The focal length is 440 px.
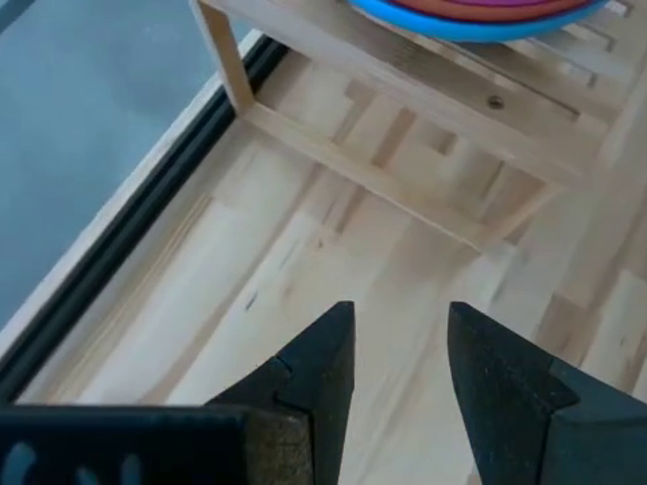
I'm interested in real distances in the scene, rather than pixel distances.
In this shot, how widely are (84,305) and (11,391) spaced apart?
0.248 ft

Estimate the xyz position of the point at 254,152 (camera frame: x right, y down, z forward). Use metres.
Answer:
(-0.061, -0.080, 0.398)

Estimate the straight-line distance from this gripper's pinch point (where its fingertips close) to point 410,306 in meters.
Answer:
0.252

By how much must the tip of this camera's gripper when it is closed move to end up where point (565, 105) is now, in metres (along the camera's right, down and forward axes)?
(0.101, -0.090, 0.102)

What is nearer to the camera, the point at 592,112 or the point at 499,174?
the point at 592,112

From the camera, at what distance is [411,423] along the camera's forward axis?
0.326m

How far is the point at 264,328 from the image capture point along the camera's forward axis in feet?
1.160

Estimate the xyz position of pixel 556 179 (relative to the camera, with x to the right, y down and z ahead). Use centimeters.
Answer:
(12.3, -3.3, 21.8)

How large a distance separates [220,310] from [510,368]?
31.4cm

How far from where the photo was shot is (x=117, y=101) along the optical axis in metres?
1.411

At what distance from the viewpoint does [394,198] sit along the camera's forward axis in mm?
375

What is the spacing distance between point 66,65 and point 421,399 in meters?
1.586

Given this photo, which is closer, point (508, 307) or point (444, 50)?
point (444, 50)

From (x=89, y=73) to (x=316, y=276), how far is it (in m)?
1.419

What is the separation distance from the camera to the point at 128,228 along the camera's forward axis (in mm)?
372

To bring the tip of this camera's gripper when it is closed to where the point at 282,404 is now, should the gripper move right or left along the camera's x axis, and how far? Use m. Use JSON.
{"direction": "left", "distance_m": 0.027}

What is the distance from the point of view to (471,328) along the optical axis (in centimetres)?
8.6

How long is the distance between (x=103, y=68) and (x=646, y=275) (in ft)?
5.184

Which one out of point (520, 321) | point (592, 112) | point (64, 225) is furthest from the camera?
point (64, 225)

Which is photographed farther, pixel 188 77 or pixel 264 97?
pixel 188 77

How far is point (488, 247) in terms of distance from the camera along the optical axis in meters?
0.356

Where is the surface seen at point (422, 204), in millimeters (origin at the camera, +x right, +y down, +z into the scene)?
(86, -33, 372)

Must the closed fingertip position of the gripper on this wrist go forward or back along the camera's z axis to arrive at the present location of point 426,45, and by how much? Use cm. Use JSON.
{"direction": "forward", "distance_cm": 11.5}

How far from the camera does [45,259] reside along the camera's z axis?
126.9cm

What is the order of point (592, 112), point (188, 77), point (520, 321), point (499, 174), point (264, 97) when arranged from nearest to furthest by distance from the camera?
point (592, 112)
point (520, 321)
point (499, 174)
point (264, 97)
point (188, 77)

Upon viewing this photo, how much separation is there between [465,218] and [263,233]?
17.3 centimetres

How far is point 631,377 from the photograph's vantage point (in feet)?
1.064
